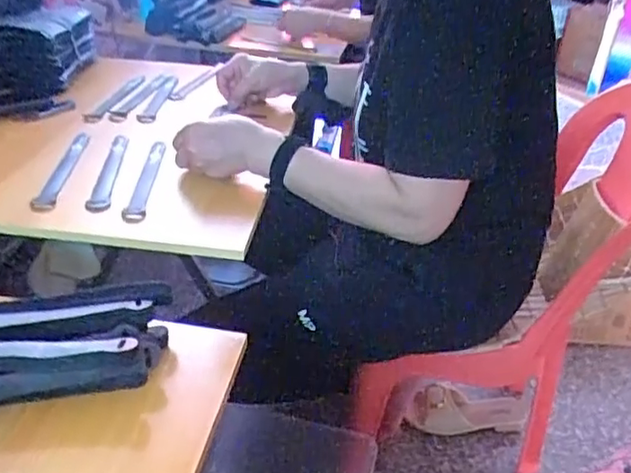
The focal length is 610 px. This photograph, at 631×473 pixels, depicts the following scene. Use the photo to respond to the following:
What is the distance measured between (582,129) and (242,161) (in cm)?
55.6

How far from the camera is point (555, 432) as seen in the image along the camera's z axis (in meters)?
1.13

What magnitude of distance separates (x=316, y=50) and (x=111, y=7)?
50.8cm

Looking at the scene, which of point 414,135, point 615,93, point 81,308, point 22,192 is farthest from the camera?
point 615,93

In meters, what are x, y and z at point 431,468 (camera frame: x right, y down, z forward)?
(0.200, 0.400, 1.050)

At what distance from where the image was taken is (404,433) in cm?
109.6

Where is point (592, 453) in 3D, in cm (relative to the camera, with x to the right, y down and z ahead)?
(50.0, 39.1, 109.4)

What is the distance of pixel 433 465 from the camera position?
41.50 inches

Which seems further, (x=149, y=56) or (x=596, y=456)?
(x=149, y=56)

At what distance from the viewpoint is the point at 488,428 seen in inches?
43.48

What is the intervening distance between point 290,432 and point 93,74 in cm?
73.1

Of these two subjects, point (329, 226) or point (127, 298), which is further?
point (329, 226)

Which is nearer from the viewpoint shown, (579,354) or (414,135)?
(414,135)

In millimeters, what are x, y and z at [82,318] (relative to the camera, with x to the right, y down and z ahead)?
(-204, 72, 532)

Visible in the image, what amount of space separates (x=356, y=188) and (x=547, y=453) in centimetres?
70.5

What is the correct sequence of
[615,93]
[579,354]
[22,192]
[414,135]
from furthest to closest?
[579,354] → [615,93] → [414,135] → [22,192]

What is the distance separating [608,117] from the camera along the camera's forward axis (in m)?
0.95

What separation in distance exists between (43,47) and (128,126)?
225mm

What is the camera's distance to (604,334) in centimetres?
129.2

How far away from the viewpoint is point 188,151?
2.385 feet

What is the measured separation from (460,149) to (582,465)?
641 millimetres

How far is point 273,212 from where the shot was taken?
728 mm

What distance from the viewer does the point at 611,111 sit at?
0.95 meters
